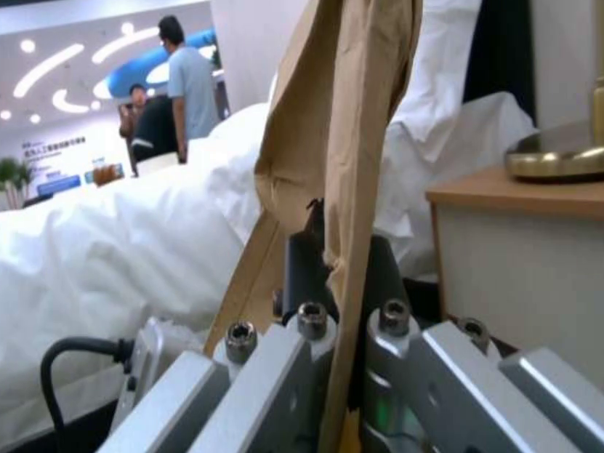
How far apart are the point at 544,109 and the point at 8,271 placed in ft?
3.222

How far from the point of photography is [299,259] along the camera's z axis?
0.120m

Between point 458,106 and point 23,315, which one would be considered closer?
point 23,315

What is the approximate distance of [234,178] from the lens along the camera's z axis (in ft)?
1.598

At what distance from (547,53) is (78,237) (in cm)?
90.5

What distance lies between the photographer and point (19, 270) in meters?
0.440

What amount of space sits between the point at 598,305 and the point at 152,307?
20.27 inches

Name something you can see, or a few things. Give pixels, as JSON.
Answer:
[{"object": "paper bag", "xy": [344, 111]}]

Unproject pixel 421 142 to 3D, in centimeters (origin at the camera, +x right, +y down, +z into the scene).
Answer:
(22.6, -11.8, 66.6)

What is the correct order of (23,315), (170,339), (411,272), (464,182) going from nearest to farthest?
(170,339)
(23,315)
(464,182)
(411,272)

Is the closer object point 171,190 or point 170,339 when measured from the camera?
point 170,339

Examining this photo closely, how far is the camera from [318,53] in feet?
0.482

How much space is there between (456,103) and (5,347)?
2.472 ft

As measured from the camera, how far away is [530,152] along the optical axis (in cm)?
44.4

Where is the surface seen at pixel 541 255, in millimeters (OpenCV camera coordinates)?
(273, 25, 403)

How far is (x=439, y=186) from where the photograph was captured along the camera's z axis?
0.568m

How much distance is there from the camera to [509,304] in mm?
459

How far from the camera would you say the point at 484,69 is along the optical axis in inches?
31.48
